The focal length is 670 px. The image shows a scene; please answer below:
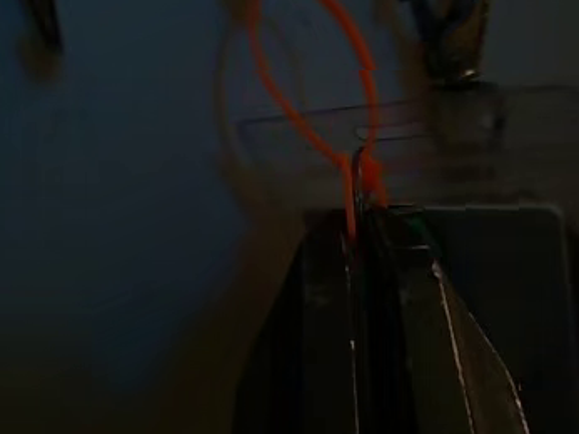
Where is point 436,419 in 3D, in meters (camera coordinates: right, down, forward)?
(0.015, 0.020, 0.070)

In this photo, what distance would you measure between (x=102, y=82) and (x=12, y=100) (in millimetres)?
19

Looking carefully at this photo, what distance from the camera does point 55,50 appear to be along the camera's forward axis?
14.2 centimetres

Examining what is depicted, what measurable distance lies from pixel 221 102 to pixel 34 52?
0.043m

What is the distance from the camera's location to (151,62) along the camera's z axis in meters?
0.149

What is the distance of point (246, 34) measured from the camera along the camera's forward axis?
6.05 inches

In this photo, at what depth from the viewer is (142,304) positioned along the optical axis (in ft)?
0.551

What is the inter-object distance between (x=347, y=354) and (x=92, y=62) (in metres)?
0.098

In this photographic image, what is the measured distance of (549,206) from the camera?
0.374ft

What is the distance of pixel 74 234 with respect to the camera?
0.158 meters

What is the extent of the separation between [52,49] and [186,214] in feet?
0.162

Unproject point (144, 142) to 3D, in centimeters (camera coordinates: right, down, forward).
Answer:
(-3.4, -1.7, 15.5)

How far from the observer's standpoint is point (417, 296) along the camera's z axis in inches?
3.27

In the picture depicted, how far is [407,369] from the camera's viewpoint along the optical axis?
0.243ft

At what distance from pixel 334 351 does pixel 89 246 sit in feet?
0.322

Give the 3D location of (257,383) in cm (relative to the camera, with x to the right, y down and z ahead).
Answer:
(-0.4, 1.9, 7.8)

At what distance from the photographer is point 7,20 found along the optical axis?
0.137 m
